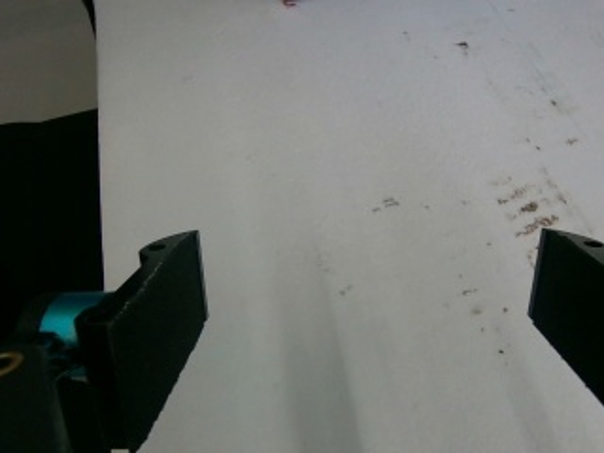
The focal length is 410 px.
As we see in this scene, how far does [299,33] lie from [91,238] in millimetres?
243

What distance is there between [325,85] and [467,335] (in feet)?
0.593

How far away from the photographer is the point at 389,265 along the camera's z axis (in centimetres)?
21.8

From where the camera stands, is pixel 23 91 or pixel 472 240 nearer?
pixel 472 240

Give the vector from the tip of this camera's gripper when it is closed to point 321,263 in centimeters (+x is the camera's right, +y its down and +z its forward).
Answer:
(-0.4, 1.3, 10.9)

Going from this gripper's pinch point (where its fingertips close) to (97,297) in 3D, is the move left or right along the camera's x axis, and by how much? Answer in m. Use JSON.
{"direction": "left", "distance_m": 0.052}

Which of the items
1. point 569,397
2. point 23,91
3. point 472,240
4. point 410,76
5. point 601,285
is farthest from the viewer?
point 23,91

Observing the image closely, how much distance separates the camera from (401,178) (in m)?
0.242

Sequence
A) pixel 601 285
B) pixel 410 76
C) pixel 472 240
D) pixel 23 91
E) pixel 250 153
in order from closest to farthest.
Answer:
1. pixel 601 285
2. pixel 472 240
3. pixel 250 153
4. pixel 410 76
5. pixel 23 91

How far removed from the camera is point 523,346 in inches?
7.69

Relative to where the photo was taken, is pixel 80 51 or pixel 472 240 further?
pixel 80 51

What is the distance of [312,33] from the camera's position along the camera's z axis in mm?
301

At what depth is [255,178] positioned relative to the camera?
0.247m

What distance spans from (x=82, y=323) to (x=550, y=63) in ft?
1.064

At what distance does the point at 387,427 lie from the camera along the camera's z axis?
0.184m

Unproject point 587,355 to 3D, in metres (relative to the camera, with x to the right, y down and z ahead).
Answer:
(0.058, 0.026, 0.079)

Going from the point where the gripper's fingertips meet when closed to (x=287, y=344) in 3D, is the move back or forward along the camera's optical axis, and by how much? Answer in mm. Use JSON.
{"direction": "forward", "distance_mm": 91}

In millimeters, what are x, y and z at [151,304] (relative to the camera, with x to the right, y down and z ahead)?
(-28, 14, 77)

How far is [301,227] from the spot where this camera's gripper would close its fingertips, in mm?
120

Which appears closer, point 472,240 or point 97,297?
point 97,297

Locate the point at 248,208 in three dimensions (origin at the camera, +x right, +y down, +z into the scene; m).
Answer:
(-0.031, -0.010, 0.239)

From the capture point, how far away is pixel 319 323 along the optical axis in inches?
8.13

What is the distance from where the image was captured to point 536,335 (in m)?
0.197

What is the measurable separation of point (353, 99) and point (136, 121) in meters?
0.142

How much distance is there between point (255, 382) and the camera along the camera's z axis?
7.72 inches

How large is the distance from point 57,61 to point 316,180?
4.747 ft

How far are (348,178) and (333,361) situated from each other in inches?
4.14
